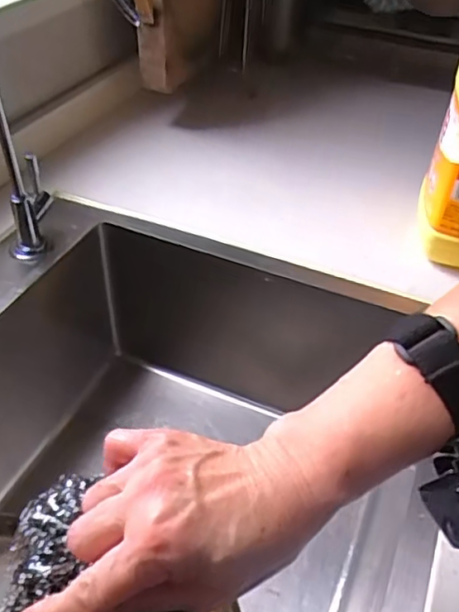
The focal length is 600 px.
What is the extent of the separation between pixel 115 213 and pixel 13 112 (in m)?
0.266

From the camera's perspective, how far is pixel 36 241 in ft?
1.881

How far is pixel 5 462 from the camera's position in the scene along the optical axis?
63.0 cm

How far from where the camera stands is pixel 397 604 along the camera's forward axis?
1.152 feet

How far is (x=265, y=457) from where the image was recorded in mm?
275

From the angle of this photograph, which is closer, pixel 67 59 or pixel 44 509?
pixel 44 509

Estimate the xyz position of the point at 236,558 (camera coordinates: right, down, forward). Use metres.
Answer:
(0.003, 0.104, 0.244)

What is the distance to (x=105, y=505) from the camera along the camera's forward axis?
0.265 metres

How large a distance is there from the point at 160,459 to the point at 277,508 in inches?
2.19

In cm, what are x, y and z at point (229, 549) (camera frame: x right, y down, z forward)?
(0.0, 9.9, 24.2)

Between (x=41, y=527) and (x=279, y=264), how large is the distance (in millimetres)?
367

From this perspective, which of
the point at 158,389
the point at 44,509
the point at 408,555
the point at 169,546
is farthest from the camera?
the point at 158,389

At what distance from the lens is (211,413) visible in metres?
0.679

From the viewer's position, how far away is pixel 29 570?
0.266 meters

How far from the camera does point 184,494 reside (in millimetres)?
250

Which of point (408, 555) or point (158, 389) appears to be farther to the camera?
point (158, 389)

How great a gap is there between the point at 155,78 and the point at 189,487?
0.614 metres

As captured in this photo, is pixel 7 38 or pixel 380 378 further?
pixel 7 38

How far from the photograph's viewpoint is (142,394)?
0.689 meters

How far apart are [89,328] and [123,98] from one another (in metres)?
0.303

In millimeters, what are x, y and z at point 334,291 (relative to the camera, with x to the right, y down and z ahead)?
(99, -13, 565)

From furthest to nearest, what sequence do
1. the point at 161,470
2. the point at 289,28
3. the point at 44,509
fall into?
the point at 289,28 > the point at 44,509 > the point at 161,470

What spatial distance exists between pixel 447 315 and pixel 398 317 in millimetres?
270
